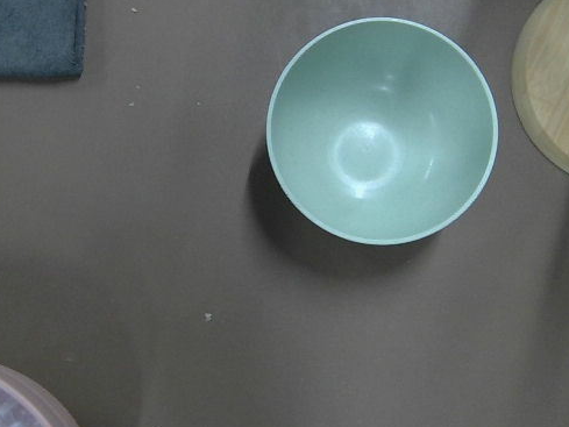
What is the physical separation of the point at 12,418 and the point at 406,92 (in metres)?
0.31

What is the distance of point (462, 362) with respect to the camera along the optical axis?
1.177ft

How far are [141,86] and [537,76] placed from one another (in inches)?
10.56

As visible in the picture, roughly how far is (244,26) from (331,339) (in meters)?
0.22

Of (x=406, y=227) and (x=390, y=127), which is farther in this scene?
(x=390, y=127)

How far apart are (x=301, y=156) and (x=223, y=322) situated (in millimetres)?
123

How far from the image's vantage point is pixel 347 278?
14.33 inches

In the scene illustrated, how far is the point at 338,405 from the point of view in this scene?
355mm

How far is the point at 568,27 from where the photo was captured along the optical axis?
1.223ft

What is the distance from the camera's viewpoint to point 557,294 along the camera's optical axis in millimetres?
364

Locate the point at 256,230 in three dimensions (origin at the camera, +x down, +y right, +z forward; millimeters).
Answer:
(12, -19, 367)

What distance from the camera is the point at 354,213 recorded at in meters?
0.35

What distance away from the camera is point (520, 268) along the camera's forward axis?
14.40 inches

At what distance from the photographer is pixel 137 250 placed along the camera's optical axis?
36.5cm

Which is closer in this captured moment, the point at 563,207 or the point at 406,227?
the point at 406,227

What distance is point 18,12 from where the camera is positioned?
37.2 cm

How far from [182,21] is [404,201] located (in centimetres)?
19.8

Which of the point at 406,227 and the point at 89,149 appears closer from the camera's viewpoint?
the point at 406,227

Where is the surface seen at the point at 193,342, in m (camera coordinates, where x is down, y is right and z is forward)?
(0.087, -0.061, 0.359)

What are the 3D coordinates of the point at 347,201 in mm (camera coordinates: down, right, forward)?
(-8, 41, 358)

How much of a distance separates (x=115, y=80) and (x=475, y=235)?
269mm
